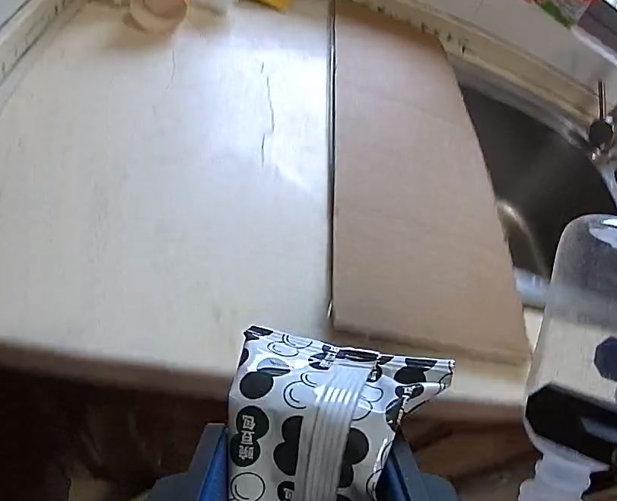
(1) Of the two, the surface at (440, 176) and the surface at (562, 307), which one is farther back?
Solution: The surface at (440, 176)
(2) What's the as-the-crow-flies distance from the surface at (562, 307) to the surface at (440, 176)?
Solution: 27.3cm
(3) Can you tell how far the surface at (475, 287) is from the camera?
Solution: 34.7cm
